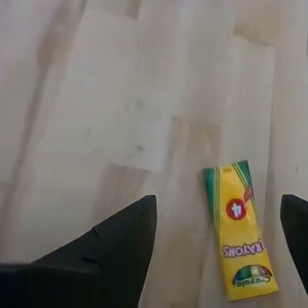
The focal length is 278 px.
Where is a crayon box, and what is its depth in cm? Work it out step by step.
Pixel: (240, 231)
Edges: (216, 236), (258, 226)
Size in the image = √((258 - 216)² + (236 - 226)²) = 43 px
Actual size ≈ 3.0 cm
Distance from the camera = focal length · actual size / size in the image = 278 · 3.0 / 43 = 19.4 cm
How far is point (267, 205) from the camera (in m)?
0.227
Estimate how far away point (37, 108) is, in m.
0.202
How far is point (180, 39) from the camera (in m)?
0.243
